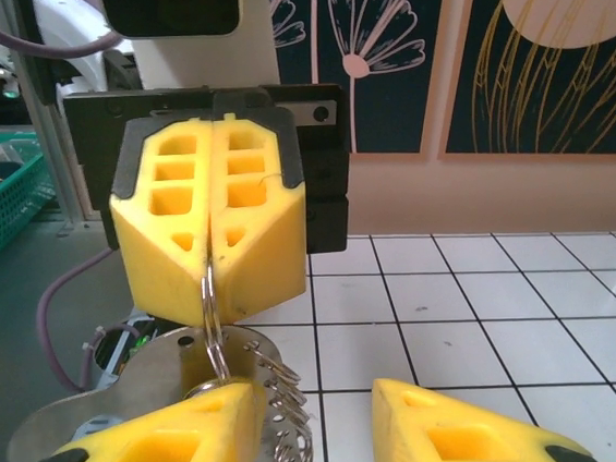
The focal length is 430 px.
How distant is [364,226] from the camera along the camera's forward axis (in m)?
0.761

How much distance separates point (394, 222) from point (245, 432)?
2.301 ft

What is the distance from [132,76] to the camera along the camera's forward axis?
0.287m

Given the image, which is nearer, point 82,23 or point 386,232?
point 82,23

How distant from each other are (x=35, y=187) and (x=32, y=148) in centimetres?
9.4

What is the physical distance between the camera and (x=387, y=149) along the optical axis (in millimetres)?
707

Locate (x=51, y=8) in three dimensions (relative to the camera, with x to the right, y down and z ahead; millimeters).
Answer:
(-226, -196, 380)

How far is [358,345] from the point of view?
485mm

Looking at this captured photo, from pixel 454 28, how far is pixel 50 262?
2.215ft

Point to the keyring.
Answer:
[209,306]

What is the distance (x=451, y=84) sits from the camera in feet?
2.176

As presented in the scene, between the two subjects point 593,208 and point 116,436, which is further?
point 593,208

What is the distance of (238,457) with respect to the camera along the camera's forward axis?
0.074m

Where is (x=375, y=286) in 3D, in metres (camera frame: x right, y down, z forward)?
(0.091, 0.074, 0.581)

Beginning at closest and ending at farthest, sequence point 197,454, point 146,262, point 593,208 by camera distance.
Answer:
point 197,454, point 146,262, point 593,208

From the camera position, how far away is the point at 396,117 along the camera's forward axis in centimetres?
68.3

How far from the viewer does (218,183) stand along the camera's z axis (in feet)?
0.374

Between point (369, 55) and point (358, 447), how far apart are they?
1.712 feet
